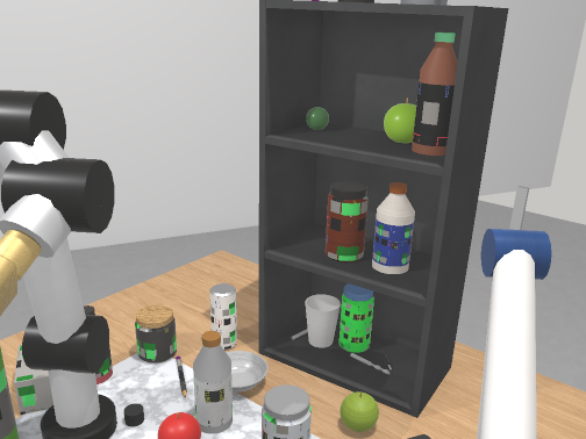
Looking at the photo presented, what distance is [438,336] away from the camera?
98.0 cm

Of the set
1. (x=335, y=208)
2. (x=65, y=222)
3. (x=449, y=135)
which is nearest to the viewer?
(x=65, y=222)

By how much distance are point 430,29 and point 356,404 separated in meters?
0.651

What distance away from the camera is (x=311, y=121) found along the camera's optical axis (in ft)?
3.394

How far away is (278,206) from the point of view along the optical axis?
1078 millimetres

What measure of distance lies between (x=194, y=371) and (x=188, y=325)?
0.357 meters

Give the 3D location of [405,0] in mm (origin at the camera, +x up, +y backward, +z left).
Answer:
(333, -857, -171)

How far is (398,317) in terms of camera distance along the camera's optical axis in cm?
116.3

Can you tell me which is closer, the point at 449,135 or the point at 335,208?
the point at 449,135

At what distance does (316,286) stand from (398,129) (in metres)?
0.458

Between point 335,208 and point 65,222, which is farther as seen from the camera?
point 335,208

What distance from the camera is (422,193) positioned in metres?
1.055

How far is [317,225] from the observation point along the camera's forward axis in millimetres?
1207

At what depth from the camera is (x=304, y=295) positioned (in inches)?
49.13

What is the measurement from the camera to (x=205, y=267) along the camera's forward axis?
5.046ft

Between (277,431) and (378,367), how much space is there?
1.073 ft

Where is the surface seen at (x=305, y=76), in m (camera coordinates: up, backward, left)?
(0.269, -1.059, -0.023)
